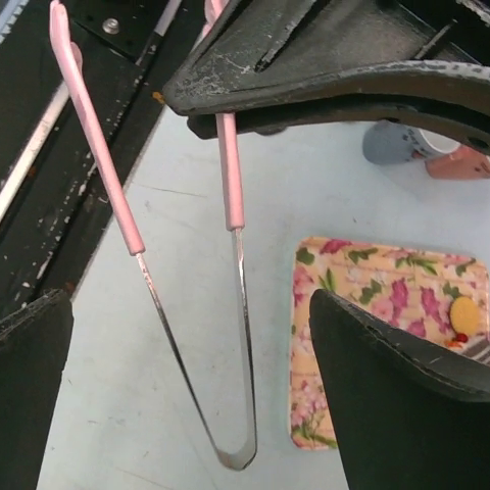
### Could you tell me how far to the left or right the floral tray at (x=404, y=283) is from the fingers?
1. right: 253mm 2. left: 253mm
1

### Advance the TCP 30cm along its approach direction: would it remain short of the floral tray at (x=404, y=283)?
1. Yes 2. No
2

